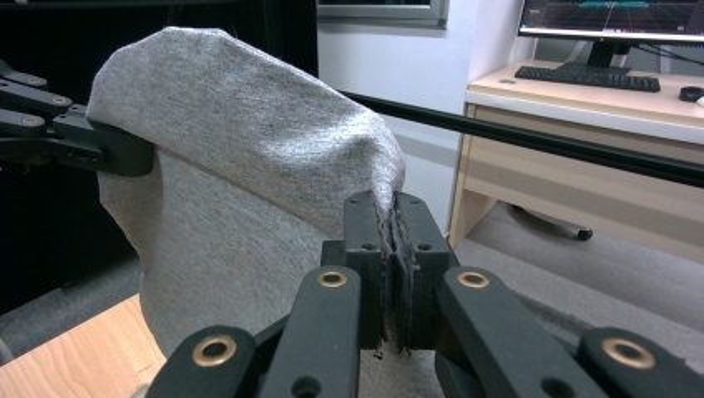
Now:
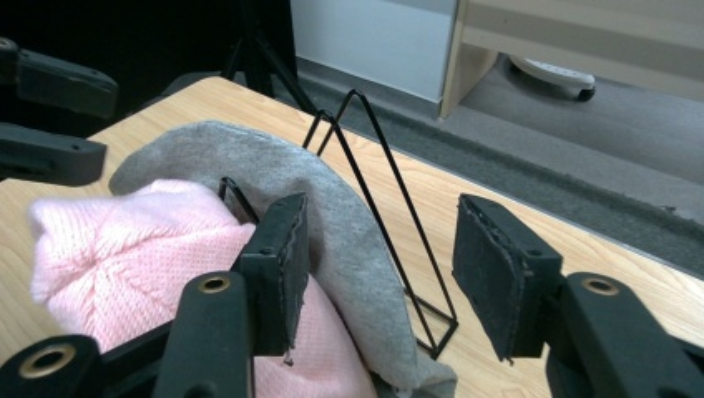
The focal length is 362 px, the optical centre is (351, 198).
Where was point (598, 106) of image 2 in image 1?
[598, 247]
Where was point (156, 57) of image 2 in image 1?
hidden
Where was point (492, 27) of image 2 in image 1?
[490, 179]
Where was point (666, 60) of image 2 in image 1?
[643, 220]
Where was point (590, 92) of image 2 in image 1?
[588, 233]
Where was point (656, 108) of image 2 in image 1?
[654, 251]
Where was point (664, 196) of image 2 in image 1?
[673, 345]
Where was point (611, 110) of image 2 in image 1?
[611, 251]
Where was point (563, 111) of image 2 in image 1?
[564, 250]
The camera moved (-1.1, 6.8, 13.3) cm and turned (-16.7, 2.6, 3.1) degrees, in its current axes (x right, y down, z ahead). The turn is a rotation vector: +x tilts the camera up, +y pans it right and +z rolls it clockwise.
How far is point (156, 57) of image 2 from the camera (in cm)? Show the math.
Same point in image 1: hidden, so can't triangulate
Depth by eye ≈ 139.8 cm
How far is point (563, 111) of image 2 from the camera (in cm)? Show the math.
Same point in image 1: (564, 250)
Lens distortion: small
Corrected for the turn = (564, 250) rotated by (16.7, -2.6, -3.1) degrees = (543, 133)
Parallax in y = 133 − 111 = 22 px
Pixels from centre = 133 − 198 = -65 px
Depth = (focal length × move down − pixels from centre × move ahead) ÷ parallax = (362 × 6.8 − (-65) × 13.3) ÷ 22 = (2461.6 − (-864.5)) ÷ 22 = 3326.1 ÷ 22 = 151.2 cm
